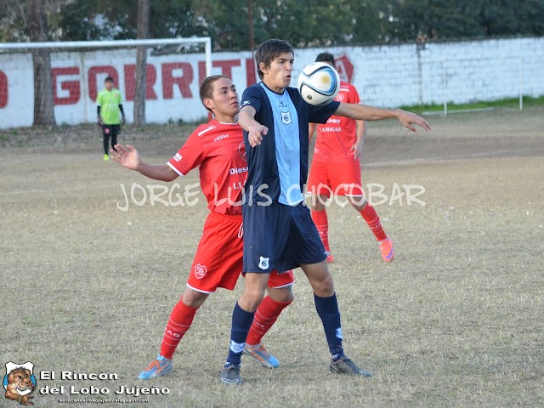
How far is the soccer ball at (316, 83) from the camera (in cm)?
1044.5
